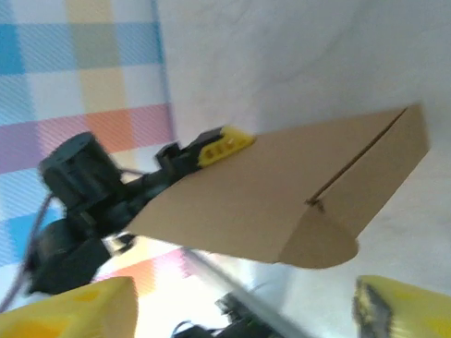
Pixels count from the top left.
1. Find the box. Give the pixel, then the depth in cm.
(317,186), 22.0 centimeters
